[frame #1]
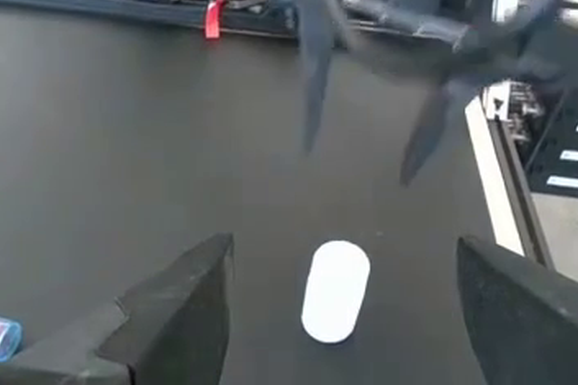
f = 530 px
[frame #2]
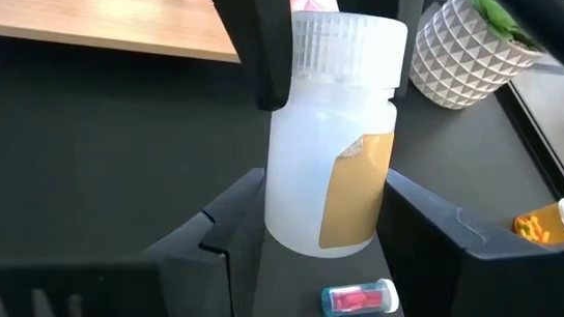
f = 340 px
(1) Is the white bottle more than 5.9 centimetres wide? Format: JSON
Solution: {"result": false}
